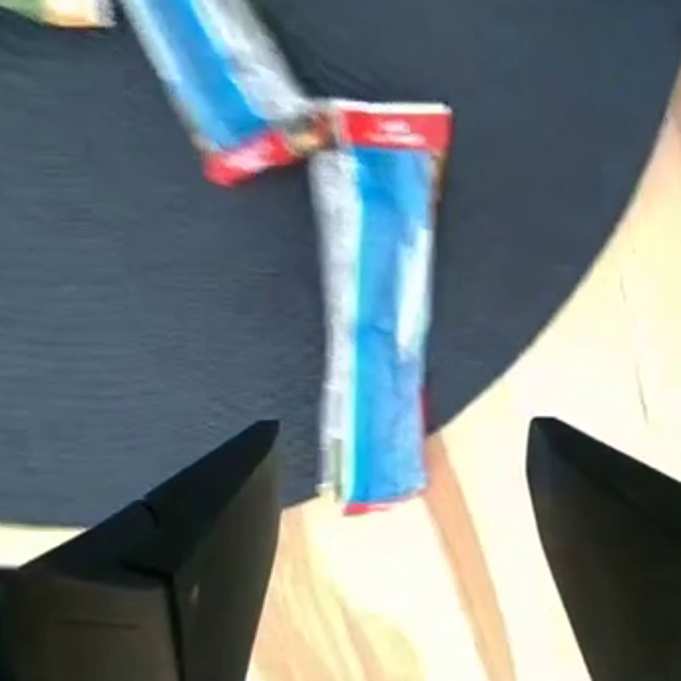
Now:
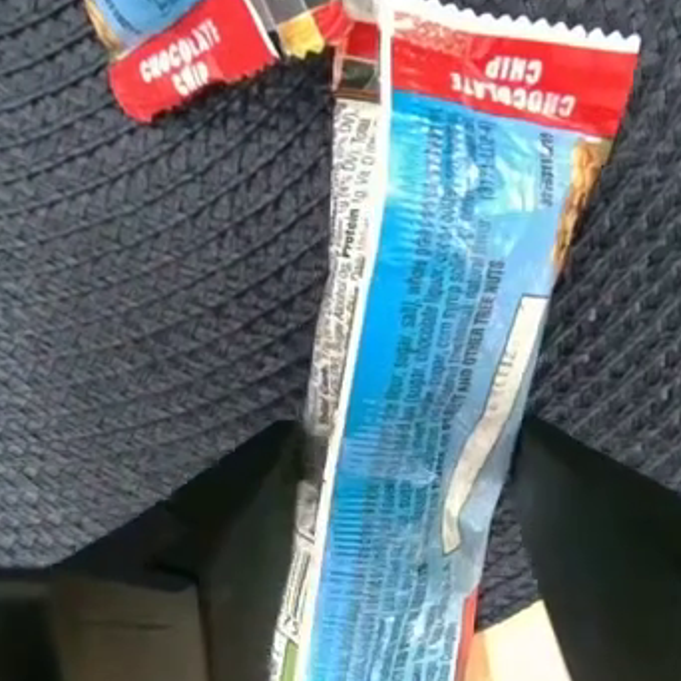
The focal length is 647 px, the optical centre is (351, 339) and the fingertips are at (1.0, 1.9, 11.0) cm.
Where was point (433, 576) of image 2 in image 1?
[401, 373]
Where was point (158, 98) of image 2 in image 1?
[236, 175]
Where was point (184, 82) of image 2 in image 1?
[249, 168]
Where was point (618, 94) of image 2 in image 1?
[442, 130]
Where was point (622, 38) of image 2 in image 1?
[443, 108]
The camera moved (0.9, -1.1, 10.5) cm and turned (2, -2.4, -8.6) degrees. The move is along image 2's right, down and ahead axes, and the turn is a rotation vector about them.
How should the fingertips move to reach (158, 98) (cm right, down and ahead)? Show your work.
In image 1: (236, 175)
Lens distortion: small
Corrected for the turn = (236, 175) rotated by (-2, 2.4, 8.6) degrees = (288, 187)
Disparity in x = 288 - 158 = 130 px
Pixels from centre = 288 - 351 = -63 px
Depth = (focal length * move right - pixels from centre * move ahead) / disparity = (647 * 0.9 - (-63) * 10.5) / 130 = (582.3 - (-661.5)) / 130 = 1243.8 / 130 = 9.6 cm
Right of the camera = (x - centre x) * depth / focal length = (158 - 351) * 9.6 / 647 = -2.9 cm
Down from the camera = (y - centre y) * depth / focal length = (98 - 339) * 9.6 / 647 = -3.6 cm
Offset = (right, down, depth) - fingertips = (-2.9, -3.6, 9.6) - (1.0, 1.9, 11.0) = (-3.9, -5.5, -1.4) cm
Is that point where the fingertips would close? no
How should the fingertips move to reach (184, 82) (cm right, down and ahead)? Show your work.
In image 1: (249, 168)
Lens distortion: small
Corrected for the turn = (249, 168) rotated by (-2, 2.4, 8.6) degrees = (302, 182)
Disparity in x = 302 - 184 = 118 px
Pixels from centre = 302 - 351 = -49 px
Depth = (focal length * move right - pixels from centre * move ahead) / disparity = (647 * 0.9 - (-49) * 10.5) / 118 = (582.3 - (-514.5)) / 118 = 1096.8 / 118 = 9.3 cm
Right of the camera = (x - centre x) * depth / focal length = (184 - 351) * 9.3 / 647 = -2.4 cm
Down from the camera = (y - centre y) * depth / focal length = (82 - 339) * 9.3 / 647 = -3.7 cm
Offset = (right, down, depth) - fingertips = (-2.4, -3.7, 9.3) - (1.0, 1.9, 11.0) = (-3.4, -5.6, -1.7) cm
Is that point where the fingertips would close? no
